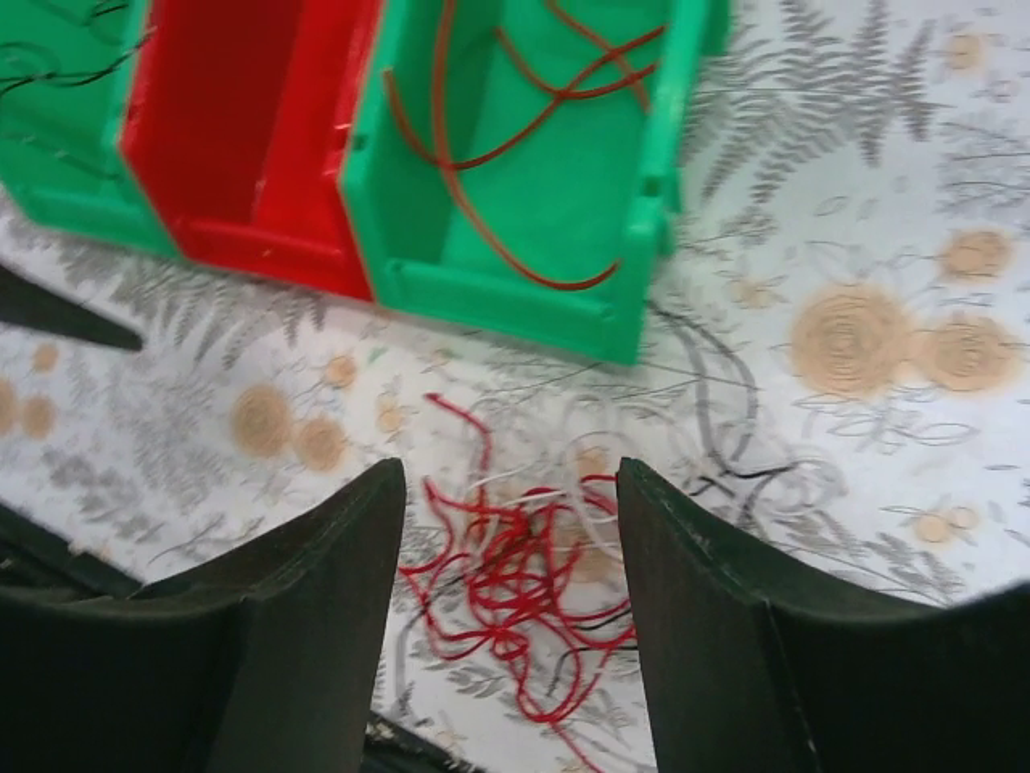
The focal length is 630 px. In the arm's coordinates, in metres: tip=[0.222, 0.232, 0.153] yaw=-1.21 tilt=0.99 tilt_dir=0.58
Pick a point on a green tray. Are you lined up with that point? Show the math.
Green tray: pixel (585, 197)
Spot straight below the gripper: (616, 459)
Gap right in the picture: about -0.012 m
Gap up in the picture: about 0.119 m
Picture right, in the arm's axes = (cos(yaw), sin(yaw)) = (cos(-1.21), sin(-1.21)) = (0.353, -0.936)
Picture up, in the arm's axes = (-sin(yaw), cos(yaw)) = (0.936, 0.353)
Move = gap right * picture right + gap up * picture up = -0.012 * (0.353, -0.936) + 0.119 * (0.936, 0.353) = (0.107, 0.053) m
New position = tip + move = (0.222, 0.232) + (0.107, 0.053) = (0.329, 0.285) m
Distance to move = sqrt(0.107^2 + 0.053^2) = 0.119 m
Lined up (within 0.02 m)? 0.119 >= 0.02, so no
